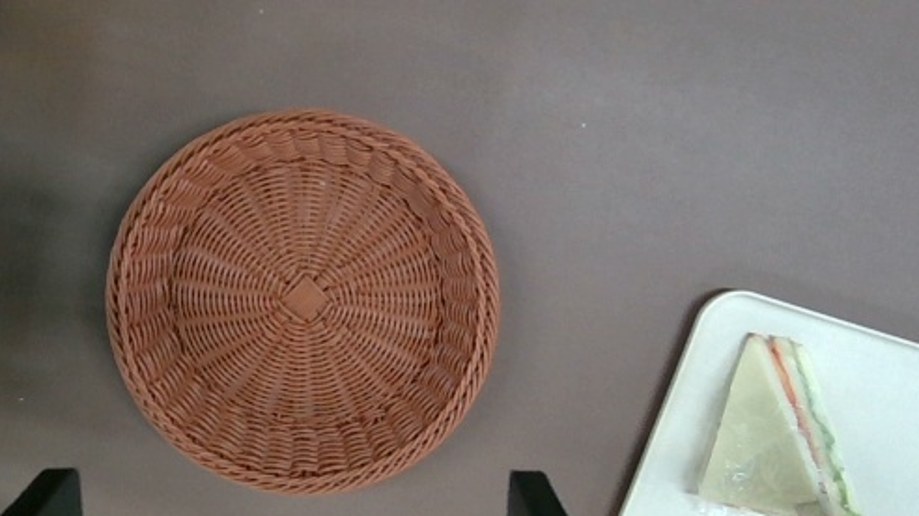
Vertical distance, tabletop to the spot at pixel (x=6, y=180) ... 0.0 cm
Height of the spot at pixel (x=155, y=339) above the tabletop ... 2.7 cm
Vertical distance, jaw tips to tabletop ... 42.8 cm
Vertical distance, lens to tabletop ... 58.2 cm
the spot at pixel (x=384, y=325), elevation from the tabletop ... 1.5 cm
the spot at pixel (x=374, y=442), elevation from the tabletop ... 3.9 cm
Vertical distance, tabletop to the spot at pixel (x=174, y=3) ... 0.0 cm
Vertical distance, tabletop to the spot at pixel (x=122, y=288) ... 4.8 cm
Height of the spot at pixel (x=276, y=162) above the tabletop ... 1.9 cm
